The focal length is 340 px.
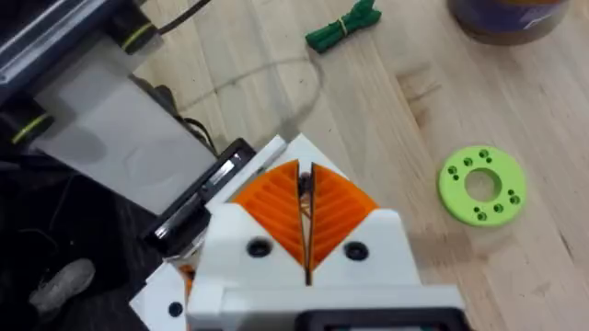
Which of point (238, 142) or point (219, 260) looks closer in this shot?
point (219, 260)

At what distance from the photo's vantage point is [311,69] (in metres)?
0.437

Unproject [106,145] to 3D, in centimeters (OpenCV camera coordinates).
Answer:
(-10.5, -0.7, 18.3)

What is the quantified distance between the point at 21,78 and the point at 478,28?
0.427 meters

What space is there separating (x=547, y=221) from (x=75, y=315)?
1.543m

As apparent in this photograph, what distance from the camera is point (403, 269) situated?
0.371ft

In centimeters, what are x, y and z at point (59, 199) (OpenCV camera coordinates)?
(-98.7, 16.9, 138.1)

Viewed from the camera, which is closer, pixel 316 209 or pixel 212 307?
pixel 212 307

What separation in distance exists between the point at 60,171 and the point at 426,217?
1.544 m

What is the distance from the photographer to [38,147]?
165 millimetres

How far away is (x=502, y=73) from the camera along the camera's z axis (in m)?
0.396

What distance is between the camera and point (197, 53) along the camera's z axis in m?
0.471

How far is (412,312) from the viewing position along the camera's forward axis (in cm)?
9.4

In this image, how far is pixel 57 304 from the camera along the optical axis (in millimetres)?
1234

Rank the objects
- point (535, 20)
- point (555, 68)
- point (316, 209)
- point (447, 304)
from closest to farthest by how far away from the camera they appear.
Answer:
1. point (447, 304)
2. point (316, 209)
3. point (535, 20)
4. point (555, 68)

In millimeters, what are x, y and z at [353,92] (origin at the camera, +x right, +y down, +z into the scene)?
(68, -82, 422)

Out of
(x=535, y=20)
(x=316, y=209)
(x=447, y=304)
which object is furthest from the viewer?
(x=535, y=20)

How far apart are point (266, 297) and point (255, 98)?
0.366m

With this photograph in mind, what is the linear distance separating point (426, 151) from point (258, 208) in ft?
0.988

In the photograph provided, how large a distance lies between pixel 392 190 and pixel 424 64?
0.161m

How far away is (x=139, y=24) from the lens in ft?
0.506

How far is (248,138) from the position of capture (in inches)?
17.04
